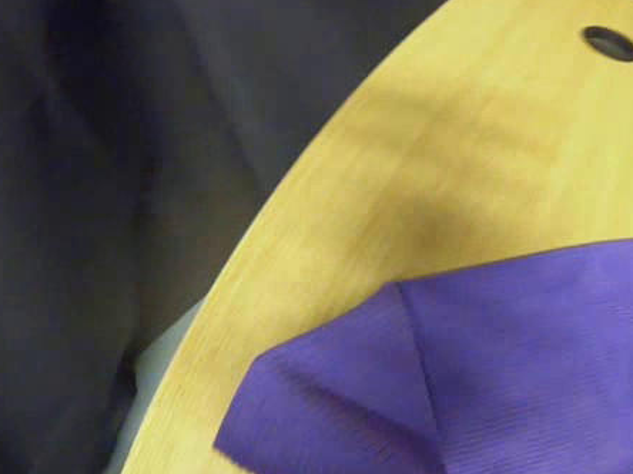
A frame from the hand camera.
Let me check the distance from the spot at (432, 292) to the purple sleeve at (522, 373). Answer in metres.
It's about 0.062 m.

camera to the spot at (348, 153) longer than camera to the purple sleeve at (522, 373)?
Yes.

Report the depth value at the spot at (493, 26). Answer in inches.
I'd estimate 13.3 in.

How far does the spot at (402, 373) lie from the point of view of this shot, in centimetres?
It's about 19.0 cm away.

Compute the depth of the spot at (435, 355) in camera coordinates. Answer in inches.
I'd say 7.7 in.

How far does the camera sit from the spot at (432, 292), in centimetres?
Depth: 21.3 cm.

